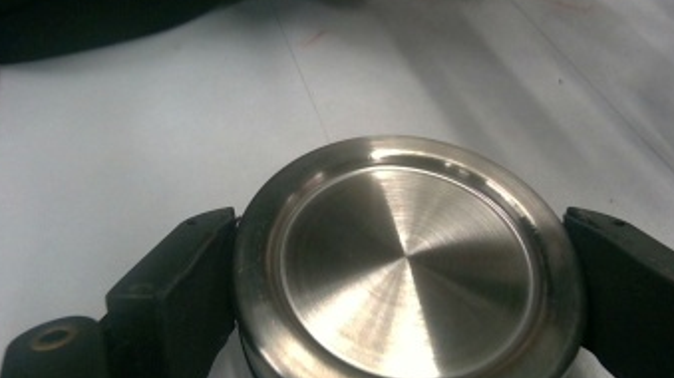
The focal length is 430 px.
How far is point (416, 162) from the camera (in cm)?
9.5
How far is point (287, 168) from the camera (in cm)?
9.3
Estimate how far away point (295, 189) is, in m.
0.089
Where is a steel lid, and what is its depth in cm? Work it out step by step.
Pixel: (408, 287)
Edge pixels: (235, 291), (581, 291)
Size in pixels = 581 - 235 = 346 px
Physical size ≈ 6.2 cm
Depth = focal length * physical size / size in pixels = 430 * 6.2 / 346 = 7.7 cm
